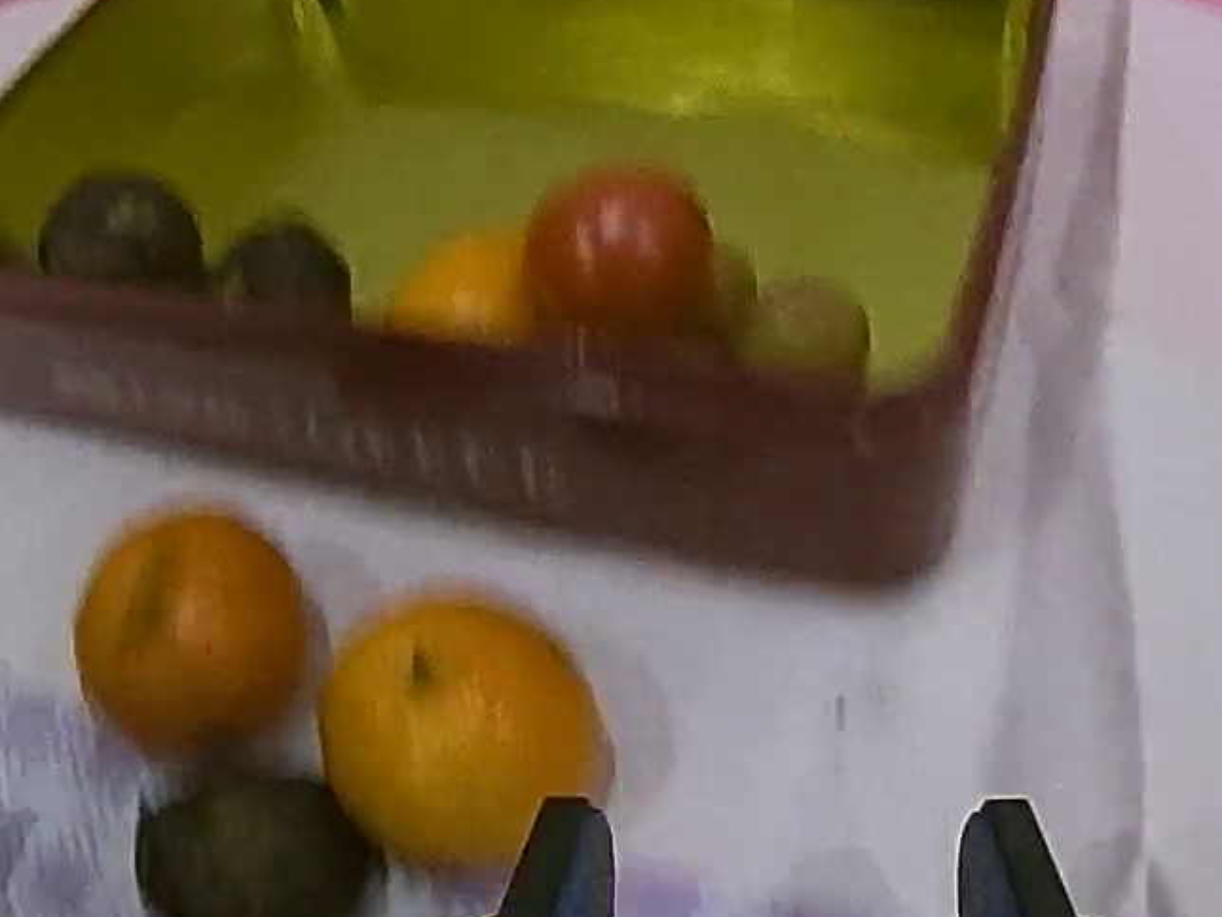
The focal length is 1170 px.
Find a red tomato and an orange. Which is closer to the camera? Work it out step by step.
Red tomato: pixel (625, 240), depth ~ 18.1 cm
Orange: pixel (446, 720), depth ~ 15.3 cm
Depths: 15.3 < 18.1
Closer: orange
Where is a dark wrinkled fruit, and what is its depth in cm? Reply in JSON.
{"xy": [120, 223], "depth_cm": 23.1}
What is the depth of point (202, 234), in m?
0.248
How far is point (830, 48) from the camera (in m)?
0.281
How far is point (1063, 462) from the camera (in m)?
0.206
